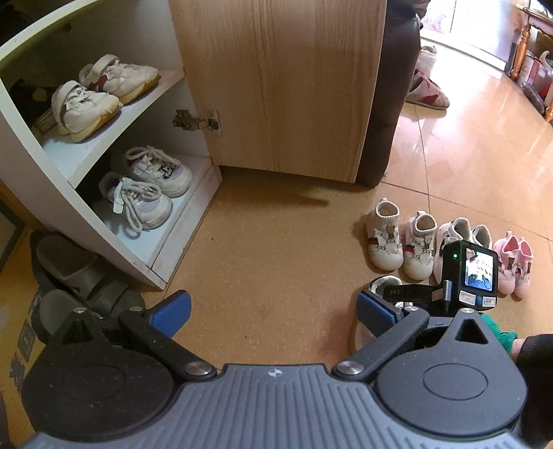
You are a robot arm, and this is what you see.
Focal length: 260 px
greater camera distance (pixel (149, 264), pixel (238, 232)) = Pixel (238, 232)
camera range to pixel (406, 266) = 17.2 inches
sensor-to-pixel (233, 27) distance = 10.6 inches
